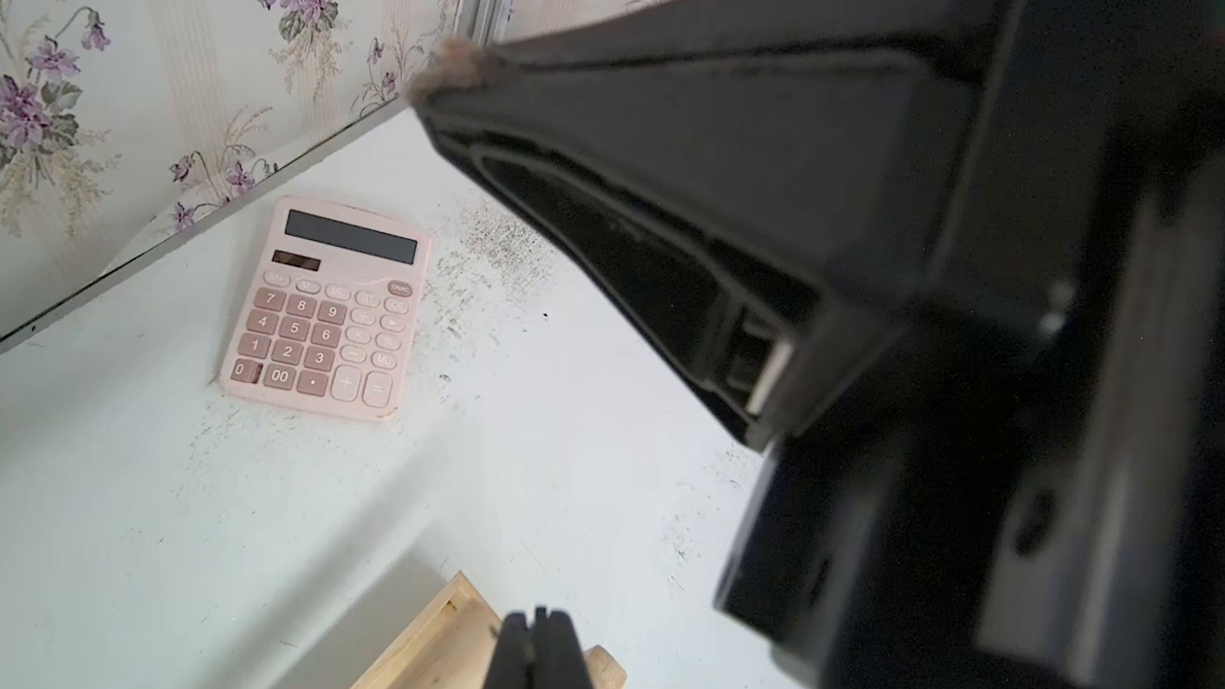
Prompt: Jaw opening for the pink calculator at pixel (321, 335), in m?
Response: Roughly 0.116 m

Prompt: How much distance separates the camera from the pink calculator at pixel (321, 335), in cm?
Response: Roughly 41.3 cm

